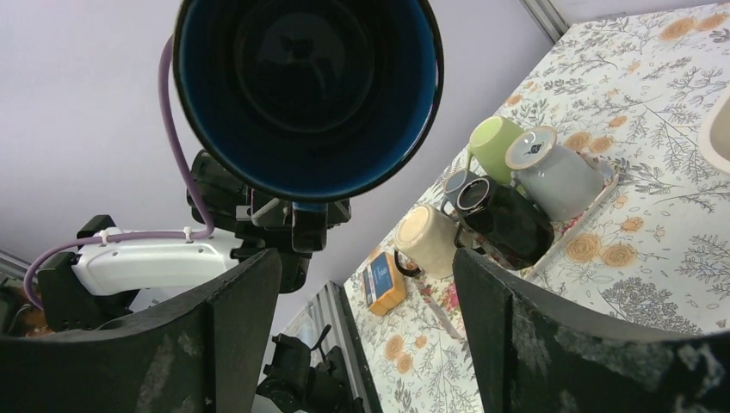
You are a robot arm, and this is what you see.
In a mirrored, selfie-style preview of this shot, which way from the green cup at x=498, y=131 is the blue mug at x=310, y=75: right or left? Right.
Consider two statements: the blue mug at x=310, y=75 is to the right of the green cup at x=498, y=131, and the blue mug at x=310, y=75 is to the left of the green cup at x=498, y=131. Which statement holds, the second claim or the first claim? The second claim.
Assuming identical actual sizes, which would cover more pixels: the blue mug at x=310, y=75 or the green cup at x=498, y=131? The blue mug.
